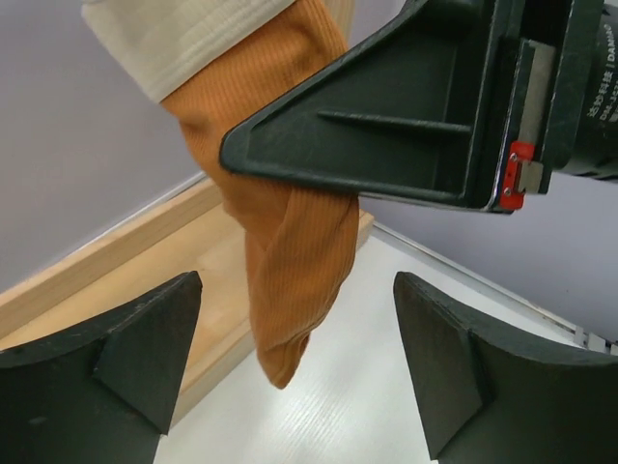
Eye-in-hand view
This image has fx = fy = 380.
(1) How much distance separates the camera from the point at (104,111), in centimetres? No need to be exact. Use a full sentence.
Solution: Relative to the camera, the point at (104,111) sits at a depth of 47 centimetres.
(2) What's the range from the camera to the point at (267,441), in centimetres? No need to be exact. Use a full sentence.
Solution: The camera sees the point at (267,441) at a depth of 39 centimetres.
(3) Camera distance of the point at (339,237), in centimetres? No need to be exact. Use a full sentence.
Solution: The camera sees the point at (339,237) at a depth of 14 centimetres.
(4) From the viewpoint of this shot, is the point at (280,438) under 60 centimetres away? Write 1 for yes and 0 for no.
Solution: 1
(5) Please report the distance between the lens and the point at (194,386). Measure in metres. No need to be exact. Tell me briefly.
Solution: The point at (194,386) is at a depth of 0.38 metres.
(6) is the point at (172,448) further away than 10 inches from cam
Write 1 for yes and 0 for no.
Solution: 1
